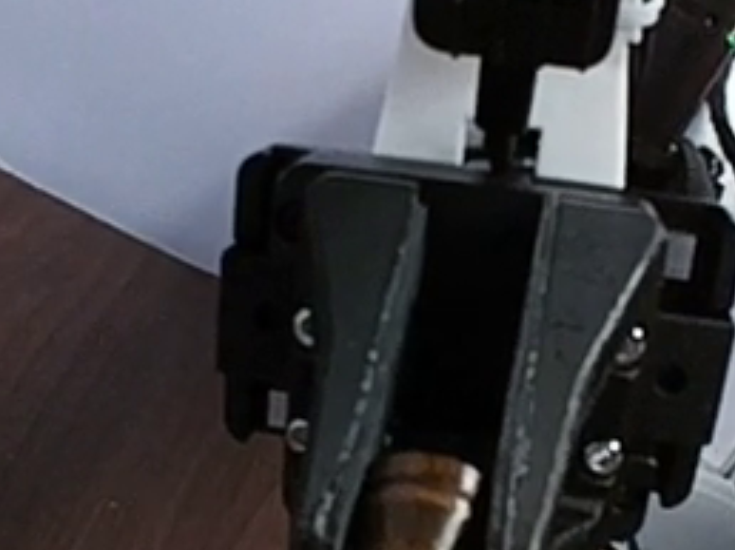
### Is pixel [309, 138] nearer the camera than pixel [314, 286] is? (yes/no)
no

### Pixel [172, 329]: more than 30 inches from the lens or not? (yes/no)
no

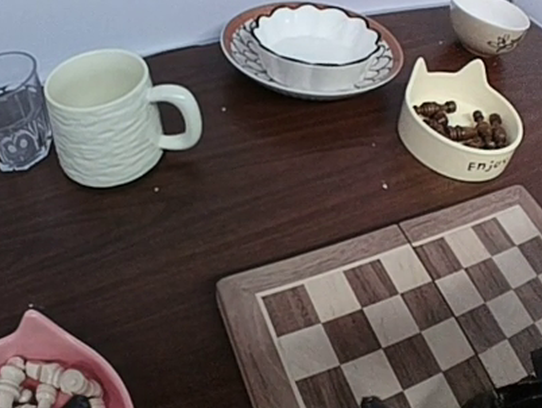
### Pixel [74, 64]: more than 30 inches from the lens or not? (yes/no)
no

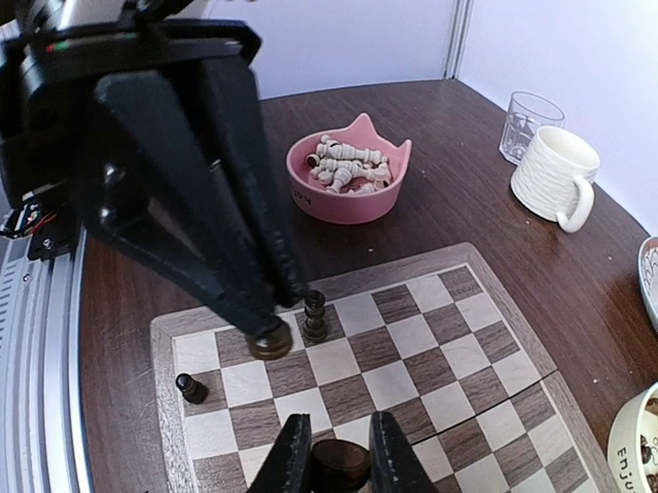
### Pixel [346, 427]: more than 5 inches from the lens or not? (yes/no)
yes

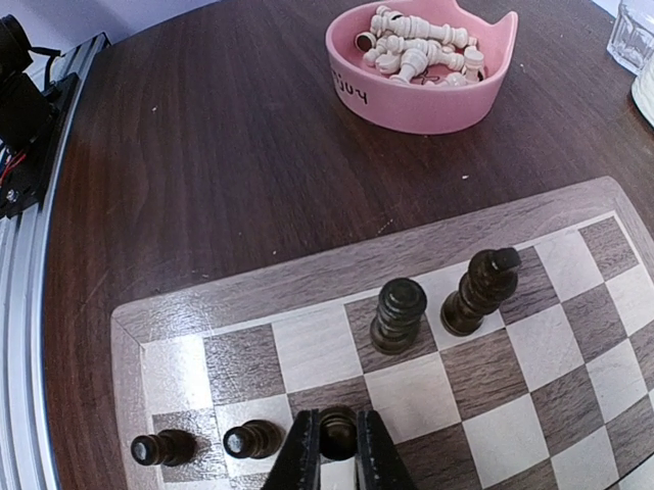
### Pixel [538, 305]: more than 3 inches from the lens or not? (yes/no)
yes

